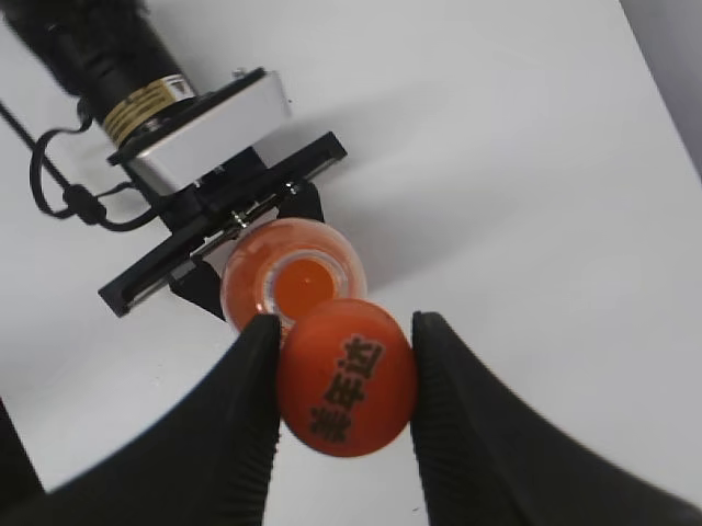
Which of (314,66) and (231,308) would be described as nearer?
(231,308)

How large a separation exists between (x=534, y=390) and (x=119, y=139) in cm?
33.6

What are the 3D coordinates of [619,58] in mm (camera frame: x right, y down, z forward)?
(218, -151, 445)

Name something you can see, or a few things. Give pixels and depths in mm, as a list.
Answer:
- cap (348,376): 104 mm

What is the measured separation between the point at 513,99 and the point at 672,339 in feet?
0.749

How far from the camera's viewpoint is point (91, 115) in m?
0.304

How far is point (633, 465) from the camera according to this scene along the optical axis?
415mm

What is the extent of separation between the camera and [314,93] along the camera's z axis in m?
0.412

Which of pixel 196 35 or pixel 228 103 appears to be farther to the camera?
pixel 196 35

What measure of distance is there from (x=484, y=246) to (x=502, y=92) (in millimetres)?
124

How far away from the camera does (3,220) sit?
37.7cm

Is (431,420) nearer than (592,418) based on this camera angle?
Yes

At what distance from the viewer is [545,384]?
41.4 centimetres

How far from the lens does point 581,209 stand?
43.1cm

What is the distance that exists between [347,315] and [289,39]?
352 millimetres

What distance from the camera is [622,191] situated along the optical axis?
437mm

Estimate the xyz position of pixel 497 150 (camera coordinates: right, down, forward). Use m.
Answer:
(0.114, -0.073, 0.427)

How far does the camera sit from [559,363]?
417 millimetres
